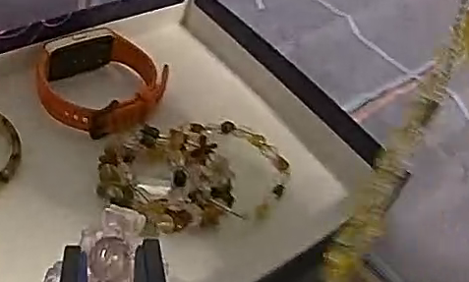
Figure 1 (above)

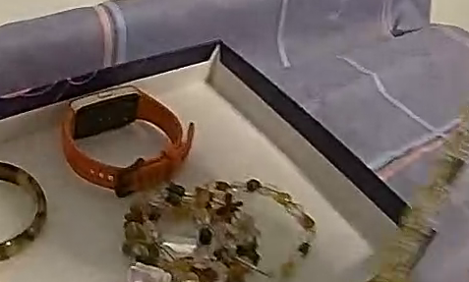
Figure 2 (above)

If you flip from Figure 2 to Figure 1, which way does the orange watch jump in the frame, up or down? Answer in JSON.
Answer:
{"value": "up"}
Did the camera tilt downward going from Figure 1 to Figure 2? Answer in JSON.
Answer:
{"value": "no"}
